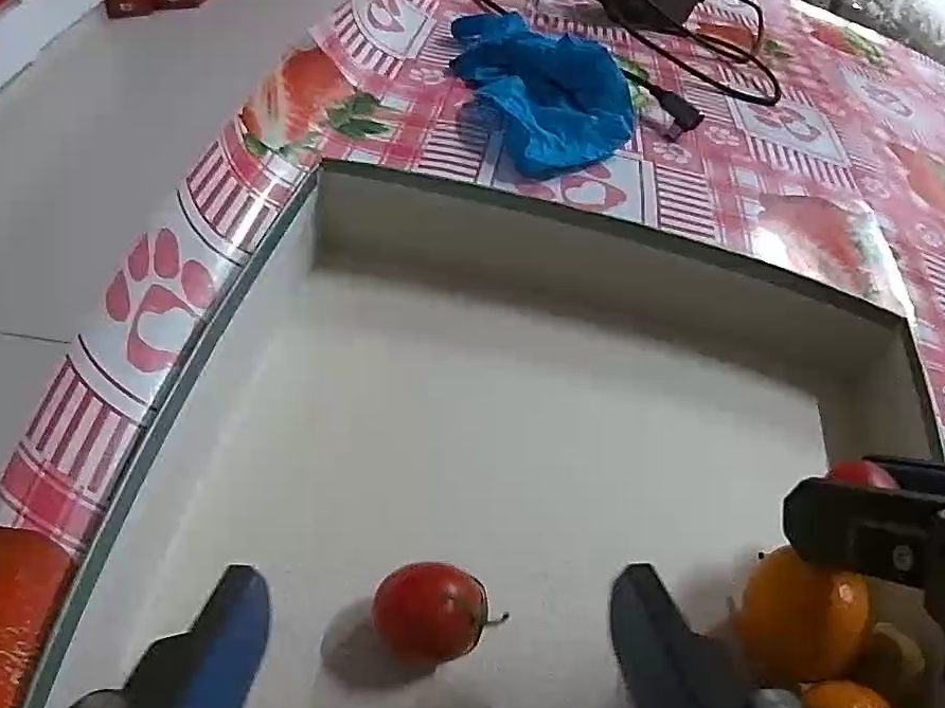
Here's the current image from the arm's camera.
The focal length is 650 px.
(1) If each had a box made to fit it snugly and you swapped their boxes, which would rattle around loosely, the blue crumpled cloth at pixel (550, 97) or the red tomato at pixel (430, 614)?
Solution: The red tomato.
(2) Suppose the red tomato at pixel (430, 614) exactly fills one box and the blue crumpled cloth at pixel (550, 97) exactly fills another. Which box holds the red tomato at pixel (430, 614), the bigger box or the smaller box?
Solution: The smaller box.
